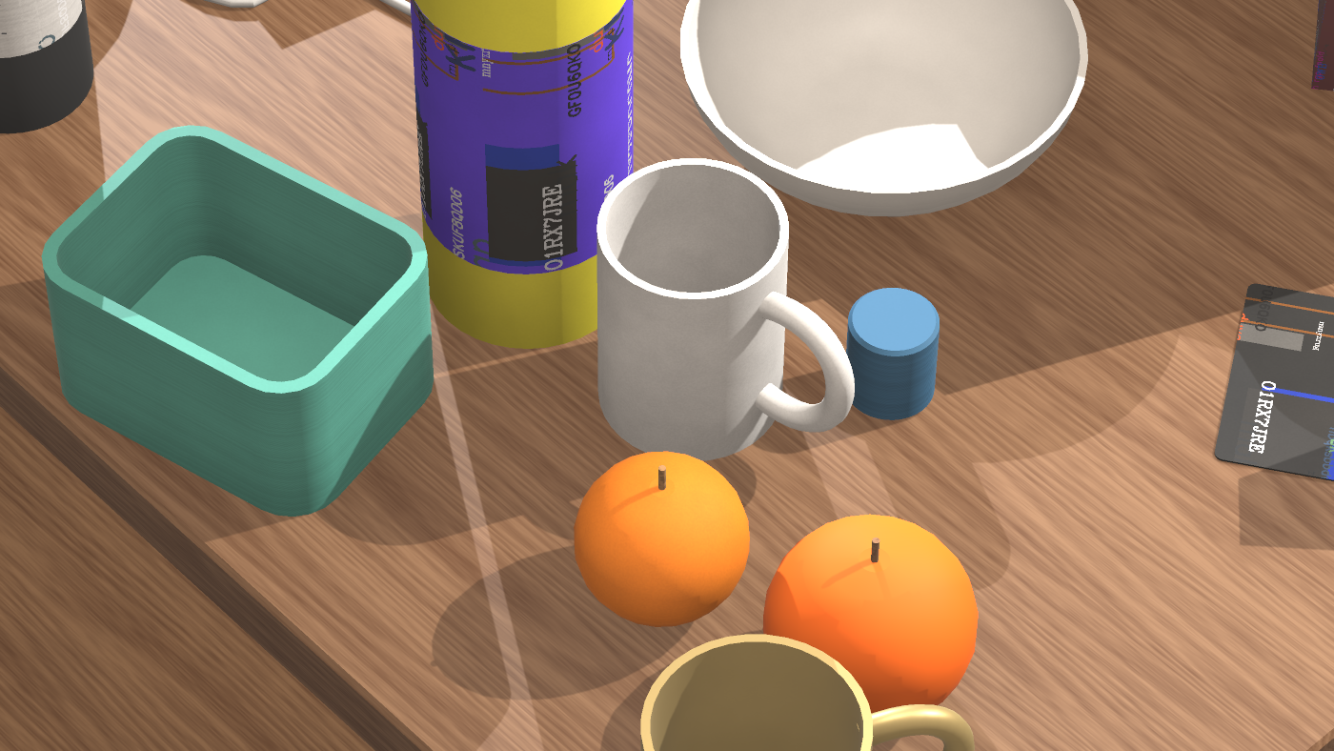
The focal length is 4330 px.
**Question:** Judging from the image, how far is the bowl near (884, 93) from the cylinder near (893, 353)?
**Answer:** about 16 cm

**Question:** The bowl near (884, 93) is how far from the camera?
**Answer:** about 164 cm

**Question:** how far away is the spot at pixel (1276, 403) from the camera in this shot
**Answer:** about 155 cm

**Question:** What's the depth to the bin near (248, 302)?
**Answer:** about 157 cm

**Question:** How far are the mug near (705, 342) and the bin near (248, 302) from each other?
**Answer:** about 19 cm

